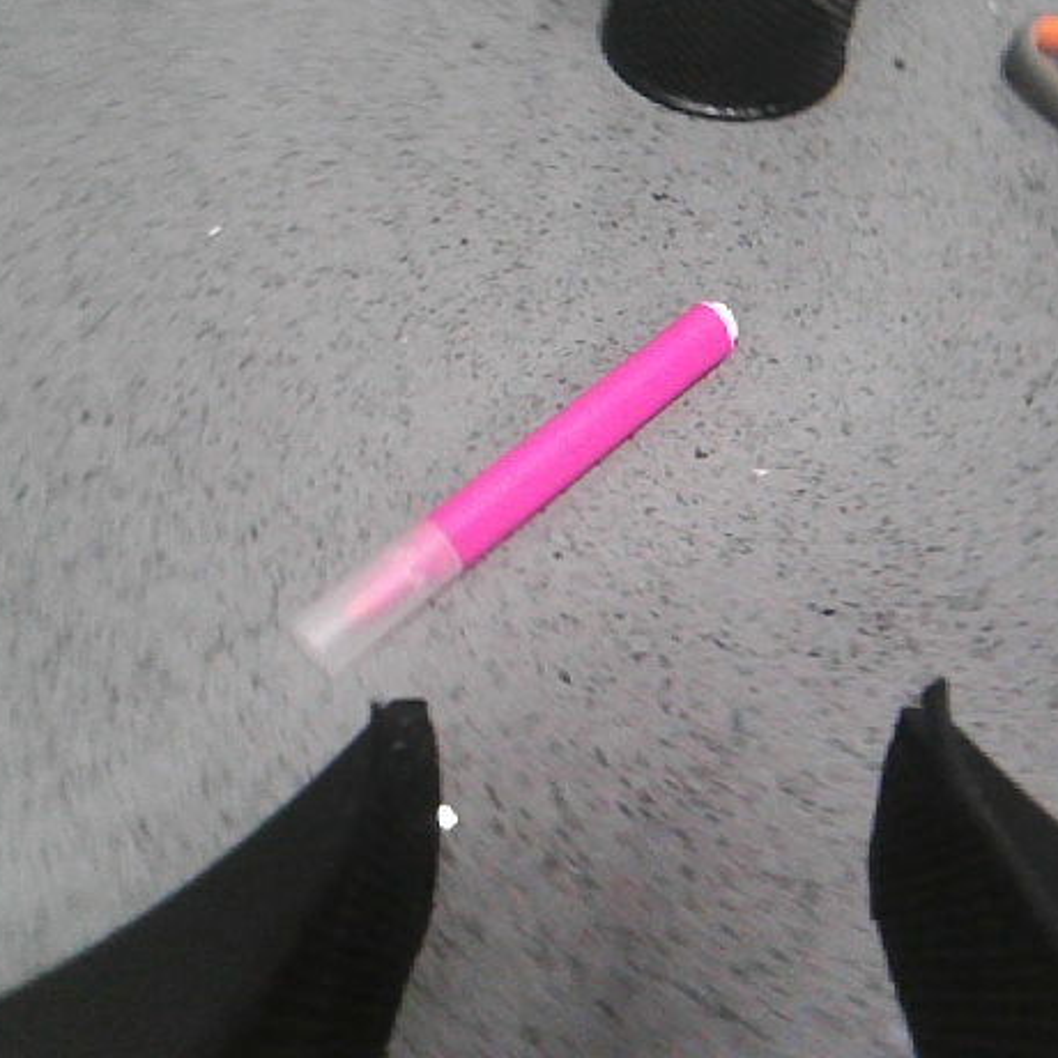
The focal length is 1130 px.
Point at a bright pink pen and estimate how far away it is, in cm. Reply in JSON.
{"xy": [601, 419], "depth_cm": 26.6}
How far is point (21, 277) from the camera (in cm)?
29.3
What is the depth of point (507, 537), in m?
0.256
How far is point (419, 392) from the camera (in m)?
0.282
